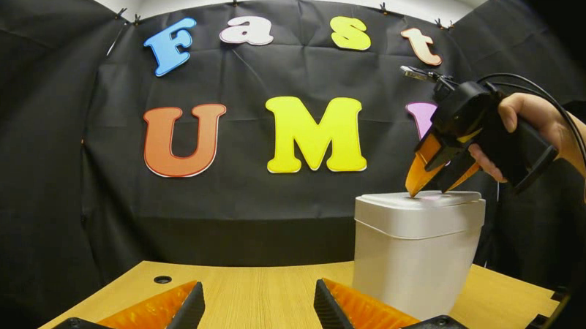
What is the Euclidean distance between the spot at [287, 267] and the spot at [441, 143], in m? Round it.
0.58
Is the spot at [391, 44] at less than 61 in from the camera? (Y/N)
Y
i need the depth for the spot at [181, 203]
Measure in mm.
675
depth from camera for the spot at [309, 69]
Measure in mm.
807
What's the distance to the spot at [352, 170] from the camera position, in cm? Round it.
76
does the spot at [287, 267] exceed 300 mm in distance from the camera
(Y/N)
Y
